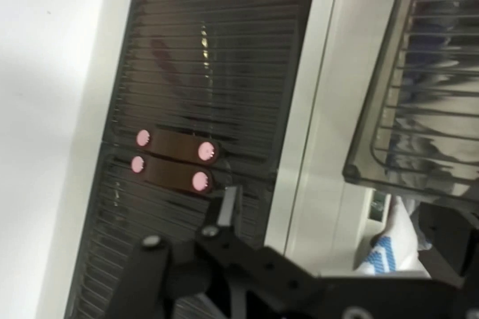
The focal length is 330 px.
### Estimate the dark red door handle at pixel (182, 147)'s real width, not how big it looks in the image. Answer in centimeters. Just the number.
2.3

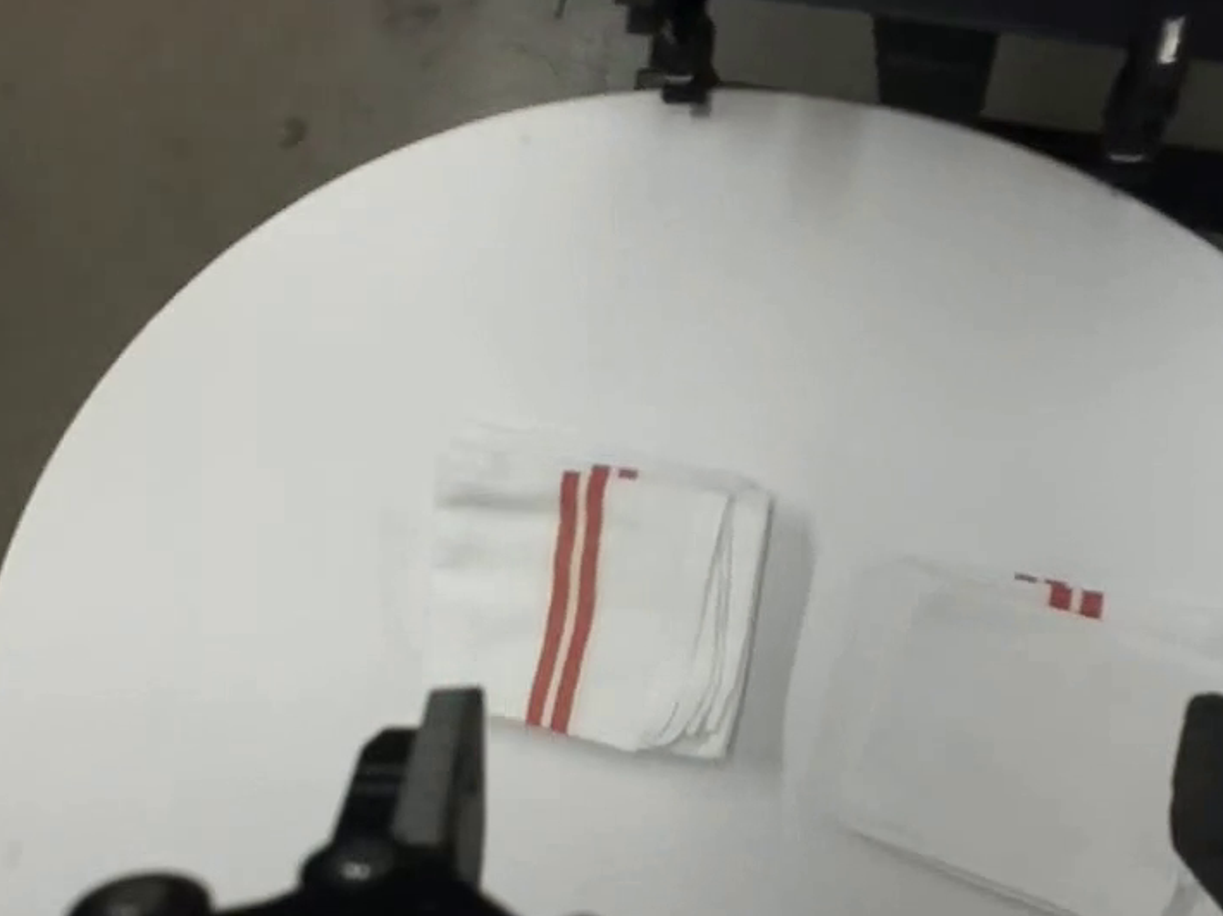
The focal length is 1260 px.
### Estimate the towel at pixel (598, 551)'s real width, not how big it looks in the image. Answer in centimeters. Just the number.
18.2

